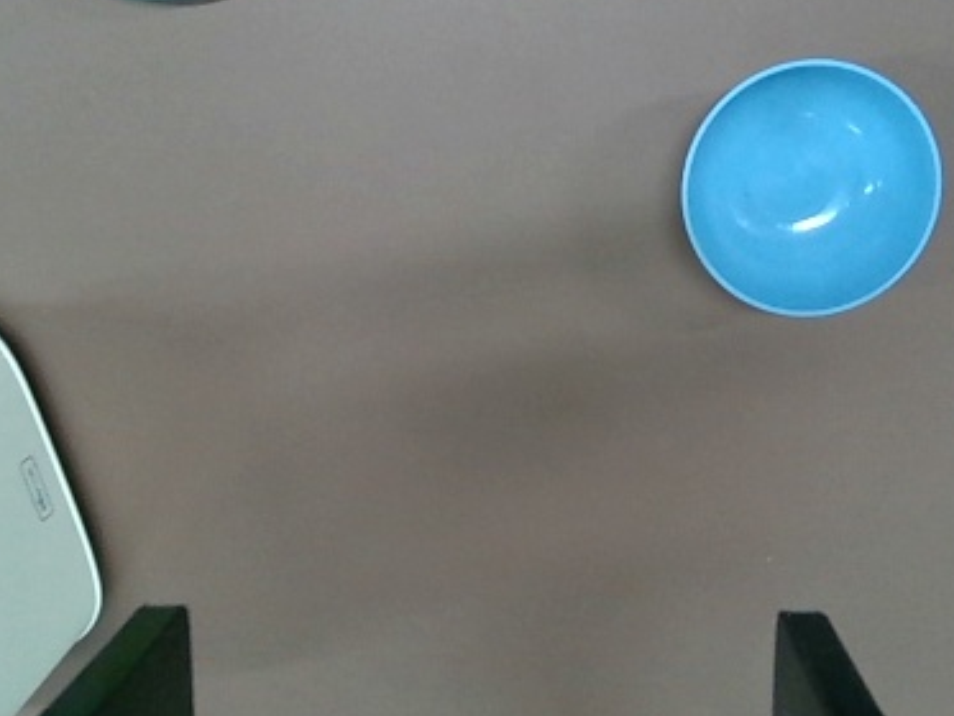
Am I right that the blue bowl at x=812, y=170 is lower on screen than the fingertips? No
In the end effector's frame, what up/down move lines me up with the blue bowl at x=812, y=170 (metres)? Up: 0.08 m
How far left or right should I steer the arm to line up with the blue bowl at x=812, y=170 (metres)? Right: 0.15 m
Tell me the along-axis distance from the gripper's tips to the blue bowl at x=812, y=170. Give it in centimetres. Approximately 39 cm
